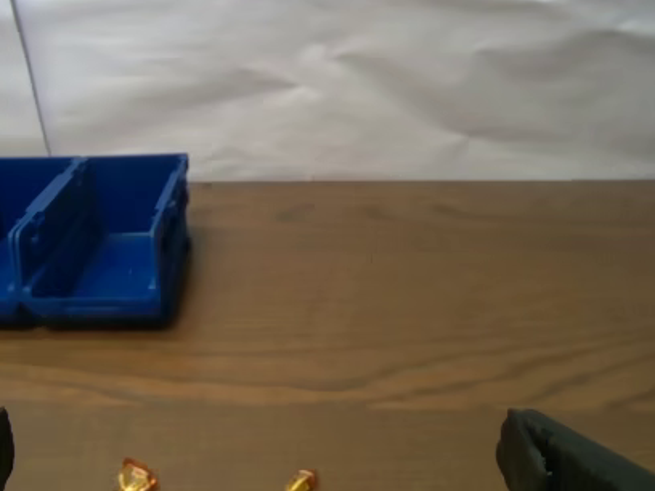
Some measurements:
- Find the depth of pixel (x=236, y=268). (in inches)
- I'd estimate 17.6in.
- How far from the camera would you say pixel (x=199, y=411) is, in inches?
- Roughly 12.2in.
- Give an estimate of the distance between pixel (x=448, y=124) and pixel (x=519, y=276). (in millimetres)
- That's roughly 208mm.
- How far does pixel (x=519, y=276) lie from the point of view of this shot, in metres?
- Depth: 0.455m.
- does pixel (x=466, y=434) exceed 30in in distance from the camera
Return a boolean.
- False
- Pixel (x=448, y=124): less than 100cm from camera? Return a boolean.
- True
